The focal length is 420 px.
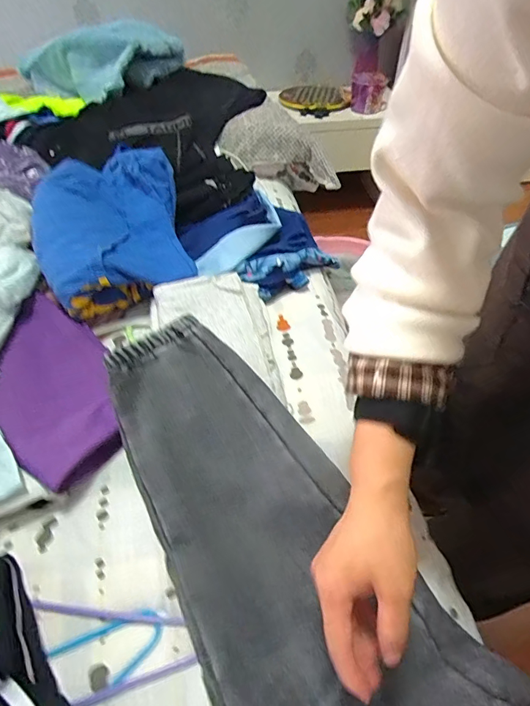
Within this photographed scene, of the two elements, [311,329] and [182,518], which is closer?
[182,518]

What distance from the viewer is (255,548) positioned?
0.394 meters

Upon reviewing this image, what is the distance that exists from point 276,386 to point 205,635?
0.254 meters

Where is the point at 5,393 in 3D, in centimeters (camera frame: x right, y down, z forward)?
(-30.0, 4.7, 48.7)

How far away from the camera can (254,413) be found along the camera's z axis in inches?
17.16

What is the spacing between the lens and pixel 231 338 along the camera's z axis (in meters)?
0.527

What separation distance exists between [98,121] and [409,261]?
0.860 metres

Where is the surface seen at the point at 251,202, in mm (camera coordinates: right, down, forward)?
(-24, -258, 723)

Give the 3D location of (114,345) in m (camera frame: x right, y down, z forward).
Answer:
(-0.213, -0.011, 0.594)

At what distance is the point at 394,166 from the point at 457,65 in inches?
2.43

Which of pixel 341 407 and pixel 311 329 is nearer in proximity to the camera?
pixel 341 407

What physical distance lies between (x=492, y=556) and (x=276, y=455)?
397 mm

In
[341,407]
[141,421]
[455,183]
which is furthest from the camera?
[341,407]

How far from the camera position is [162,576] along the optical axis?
0.400 meters

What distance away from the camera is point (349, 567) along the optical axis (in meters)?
0.273

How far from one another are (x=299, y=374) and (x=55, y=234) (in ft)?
1.269

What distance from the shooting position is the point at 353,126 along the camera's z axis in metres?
1.558

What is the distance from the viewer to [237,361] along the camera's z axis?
46.1 centimetres

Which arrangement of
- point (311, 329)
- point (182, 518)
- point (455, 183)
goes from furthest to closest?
point (311, 329) > point (182, 518) > point (455, 183)

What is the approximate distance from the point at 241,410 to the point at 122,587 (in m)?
0.200

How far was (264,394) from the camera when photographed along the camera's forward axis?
45.0cm

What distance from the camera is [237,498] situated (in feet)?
1.340

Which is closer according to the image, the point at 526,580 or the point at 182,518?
the point at 182,518
